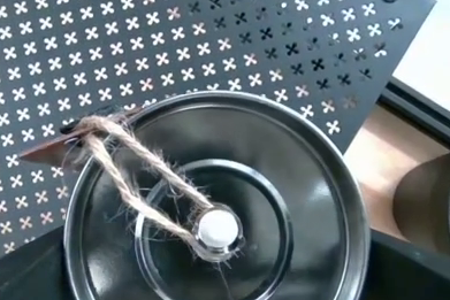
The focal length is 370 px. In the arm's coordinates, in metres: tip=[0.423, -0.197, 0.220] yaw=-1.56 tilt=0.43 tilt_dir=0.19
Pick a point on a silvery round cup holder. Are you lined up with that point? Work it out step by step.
Silvery round cup holder: at (218, 236)
Spot straight below the gripper: (217, 238)
Error right in the picture ≈ -0.001 m
Error up in the picture ≈ 0.003 m
Picture right, in the arm's axes = (cos(yaw), sin(yaw)) = (cos(-1.56), sin(-1.56)) = (0.011, -1.000)
Picture up, in the arm's axes = (-sin(yaw), cos(yaw)) = (1.000, 0.011)
Move = error right × picture right + error up × picture up = -0.001 × (0.011, -1.000) + 0.003 × (1.000, 0.011) = (0.003, 0.001) m
Goal = tip + move = (0.423, -0.197) + (0.003, 0.001) = (0.426, -0.196) m
Distance to move = √(0.003² + 0.001²) = 0.003 m
Lined up (within 0.02 m)? 0.003 < 0.02, so yes
